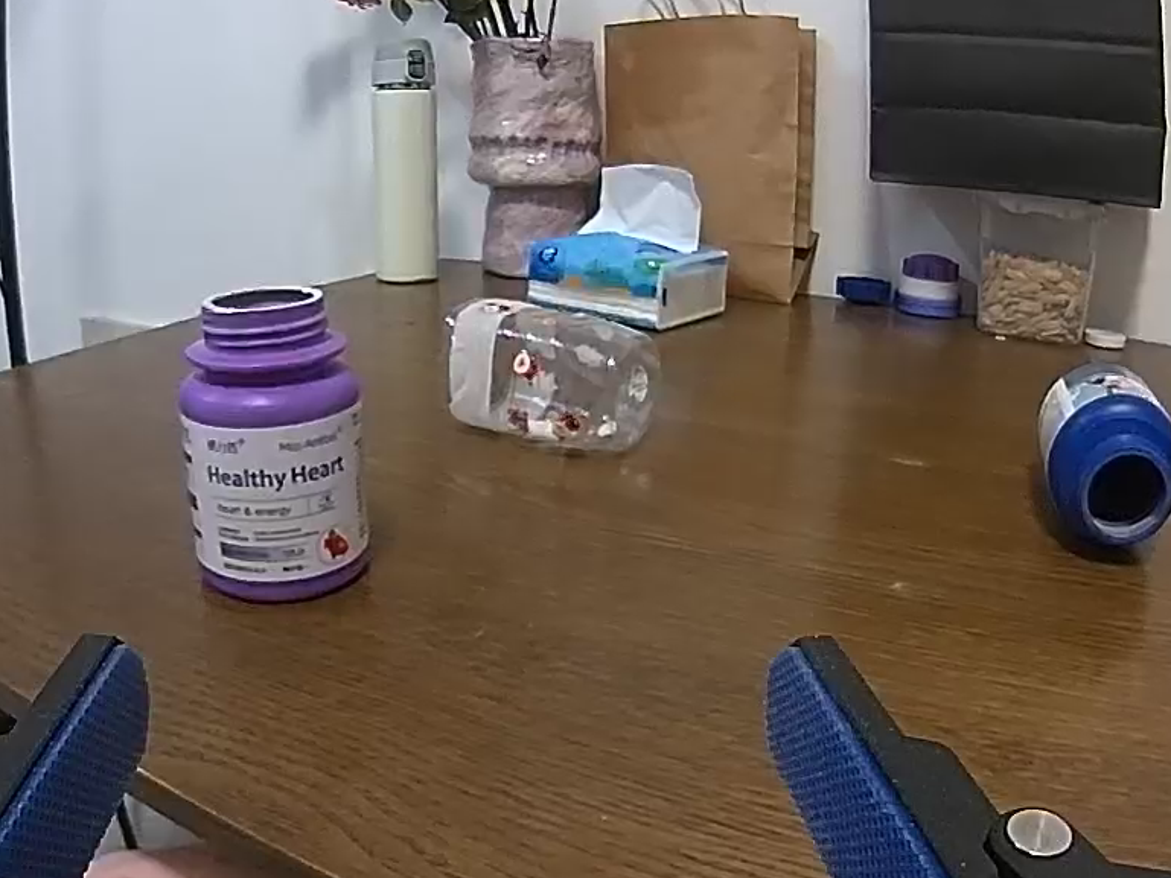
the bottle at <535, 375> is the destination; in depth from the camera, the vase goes closer
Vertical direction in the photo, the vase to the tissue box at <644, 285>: down.
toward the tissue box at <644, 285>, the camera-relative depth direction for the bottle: farther
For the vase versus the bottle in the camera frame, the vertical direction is up.
